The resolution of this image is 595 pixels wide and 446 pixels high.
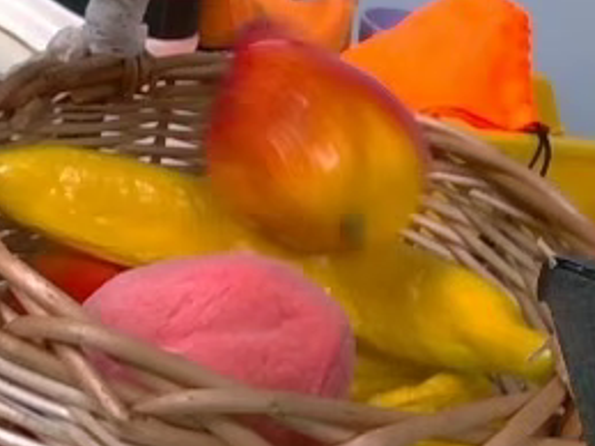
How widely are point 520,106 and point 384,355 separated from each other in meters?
0.297

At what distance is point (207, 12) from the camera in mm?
625

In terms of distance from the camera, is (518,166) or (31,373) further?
(518,166)

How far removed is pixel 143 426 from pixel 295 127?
0.096 metres

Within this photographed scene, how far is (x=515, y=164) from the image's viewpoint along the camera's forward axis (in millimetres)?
292

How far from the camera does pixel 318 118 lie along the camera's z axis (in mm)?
237

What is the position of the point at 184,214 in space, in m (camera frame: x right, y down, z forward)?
(-0.033, -0.002, 0.264)

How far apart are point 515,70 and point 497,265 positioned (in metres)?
0.245

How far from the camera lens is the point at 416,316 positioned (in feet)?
0.832

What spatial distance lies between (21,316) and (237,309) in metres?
0.052

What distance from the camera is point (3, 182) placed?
0.244 m

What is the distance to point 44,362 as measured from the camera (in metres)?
0.181

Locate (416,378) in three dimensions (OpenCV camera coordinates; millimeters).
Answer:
(32, 43, 260)

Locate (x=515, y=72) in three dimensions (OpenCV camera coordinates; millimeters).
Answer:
(117, -82, 523)

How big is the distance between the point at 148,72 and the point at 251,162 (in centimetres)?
9.5

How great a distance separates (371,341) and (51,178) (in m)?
0.100

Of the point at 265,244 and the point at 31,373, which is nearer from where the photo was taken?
the point at 31,373

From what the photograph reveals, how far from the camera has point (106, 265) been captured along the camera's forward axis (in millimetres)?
258

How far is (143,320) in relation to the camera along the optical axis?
0.209 metres

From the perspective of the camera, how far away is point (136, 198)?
0.260 m
